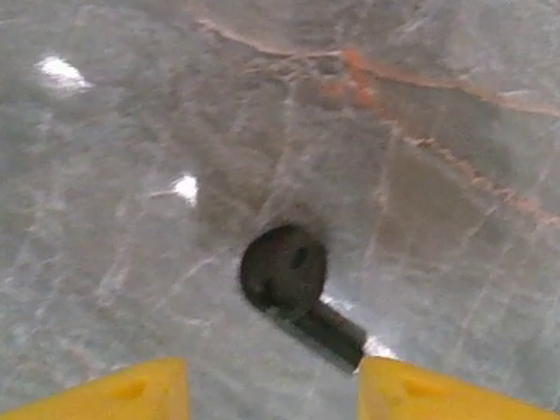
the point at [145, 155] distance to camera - 0.111 meters
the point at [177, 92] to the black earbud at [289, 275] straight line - 0.038 meters
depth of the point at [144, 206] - 0.115 meters
